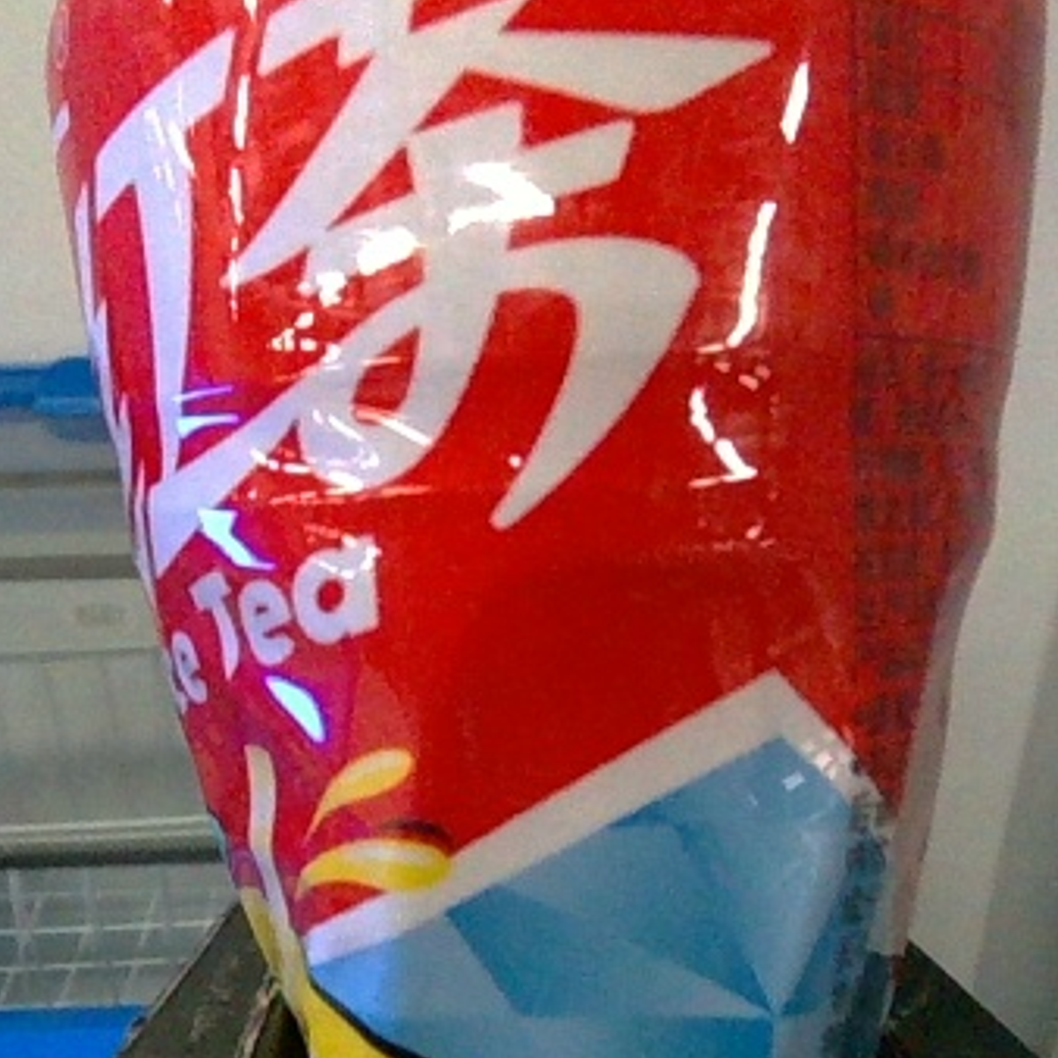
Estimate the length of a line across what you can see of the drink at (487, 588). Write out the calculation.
Physical size ≈ 4.5 cm
Endpoints: (151, 588), (962, 588)
Apparent size = 962 - 151 = 811 px
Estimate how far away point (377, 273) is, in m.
0.063
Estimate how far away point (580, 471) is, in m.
0.061
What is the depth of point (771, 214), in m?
0.061
